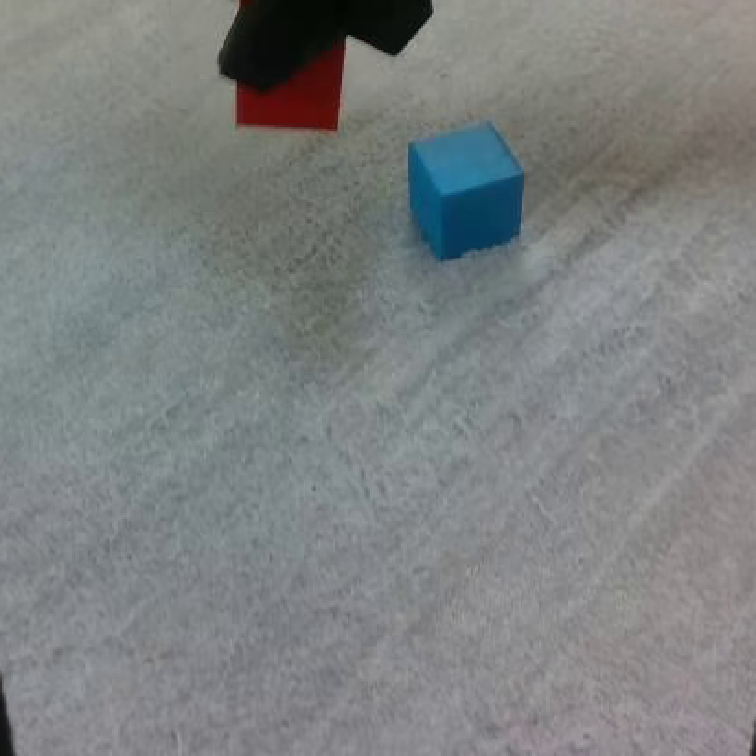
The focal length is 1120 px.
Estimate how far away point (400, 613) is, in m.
0.36
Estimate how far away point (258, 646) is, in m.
0.36
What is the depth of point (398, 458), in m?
0.40
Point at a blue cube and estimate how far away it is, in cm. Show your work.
Pixel: (468, 192)
Endpoints: (452, 132), (482, 249)
Size in the image = √((482 - 452)² + (249 - 132)²) = 121 px
True size ≈ 4.9 cm
Distance = focal length · true size / size in the image = 1120 · 4.9 / 121 = 45.4 cm
